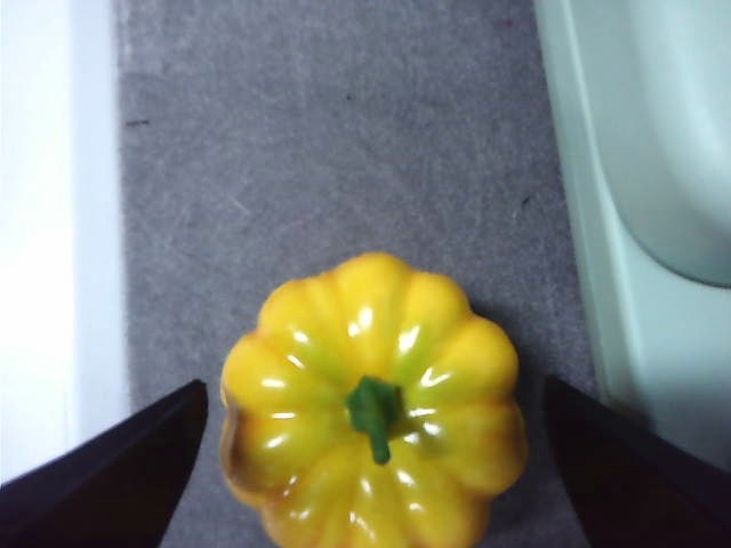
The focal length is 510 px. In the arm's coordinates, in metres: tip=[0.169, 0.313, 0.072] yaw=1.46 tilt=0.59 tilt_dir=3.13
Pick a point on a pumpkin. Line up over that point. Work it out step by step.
Pumpkin: pixel (375, 407)
Going straight down, the gripper lands at: (378, 395)
Gap right in the picture ≈ -0.001 m
Gap up in the picture ≈ -0.002 m
Picture right, in the arm's axes = (cos(yaw), sin(yaw)) = (cos(1.46), sin(1.46)) = (0.111, 0.994)
Picture up, in the arm's axes = (-sin(yaw), cos(yaw)) = (-0.994, 0.111)
Move = gap right · picture right + gap up · picture up = -0.001 · (0.111, 0.994) + (-0.002) · (-0.994, 0.111) = (0.002, -0.001) m
New position = tip + move = (0.169, 0.313) + (0.002, -0.001) = (0.171, 0.312) m
Length of the move = √(0.002² + (-0.001)²) = 0.002 m
Lined up to begin with (within 0.02 m)? 0.002 < 0.02, so yes
